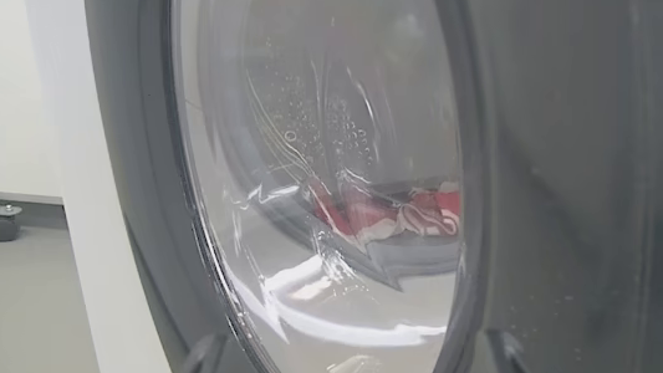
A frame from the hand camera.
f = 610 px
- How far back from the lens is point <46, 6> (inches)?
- Roughly 18 in.
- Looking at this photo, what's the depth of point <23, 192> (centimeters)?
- 106 cm from the camera.
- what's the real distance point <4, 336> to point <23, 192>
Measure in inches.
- Straight line: 15 in.
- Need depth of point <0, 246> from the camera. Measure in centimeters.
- I'd estimate 95 cm.
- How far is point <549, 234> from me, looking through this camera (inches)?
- The depth is 5 in.
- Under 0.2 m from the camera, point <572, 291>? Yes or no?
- Yes
